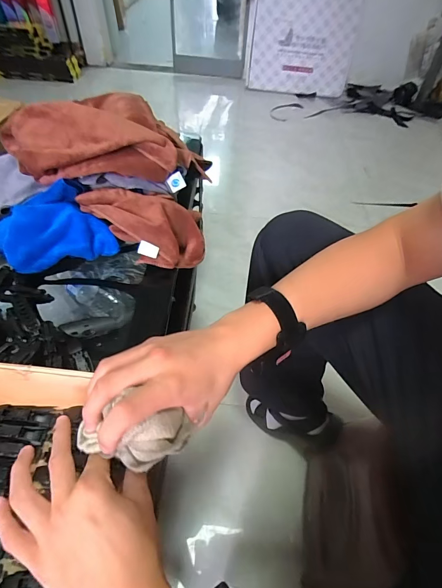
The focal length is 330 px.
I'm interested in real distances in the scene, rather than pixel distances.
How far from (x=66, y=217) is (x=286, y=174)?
143.3cm

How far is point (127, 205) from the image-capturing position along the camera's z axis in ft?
1.832

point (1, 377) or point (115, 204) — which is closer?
point (1, 377)

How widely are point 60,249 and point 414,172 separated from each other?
180.6 centimetres

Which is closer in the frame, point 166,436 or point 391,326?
point 166,436

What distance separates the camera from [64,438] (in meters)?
0.296

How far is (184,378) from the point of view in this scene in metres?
0.271

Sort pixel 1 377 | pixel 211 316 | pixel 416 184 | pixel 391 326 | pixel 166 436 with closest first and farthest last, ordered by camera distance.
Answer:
pixel 166 436 < pixel 1 377 < pixel 391 326 < pixel 211 316 < pixel 416 184

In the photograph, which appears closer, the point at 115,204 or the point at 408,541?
the point at 408,541

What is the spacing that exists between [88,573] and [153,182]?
54.9cm

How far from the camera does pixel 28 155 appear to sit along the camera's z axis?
0.508m

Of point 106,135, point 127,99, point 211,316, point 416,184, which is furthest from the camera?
point 416,184

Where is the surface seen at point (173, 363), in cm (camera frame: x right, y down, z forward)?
(-4.0, 5.8, 27.4)

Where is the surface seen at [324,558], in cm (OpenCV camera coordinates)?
(18.9, 48.3, 60.1)

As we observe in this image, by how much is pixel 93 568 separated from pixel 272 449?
0.668m

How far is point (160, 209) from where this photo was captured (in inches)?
21.63

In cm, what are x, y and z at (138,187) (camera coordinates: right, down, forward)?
(-14.7, -19.0, 58.7)

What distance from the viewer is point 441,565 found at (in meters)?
0.408

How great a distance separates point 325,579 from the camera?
1.923 ft

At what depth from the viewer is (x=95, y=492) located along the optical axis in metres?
0.249

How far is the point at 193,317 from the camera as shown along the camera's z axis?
1.080 m

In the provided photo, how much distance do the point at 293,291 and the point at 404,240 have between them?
12.9 centimetres

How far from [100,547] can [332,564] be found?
537 millimetres
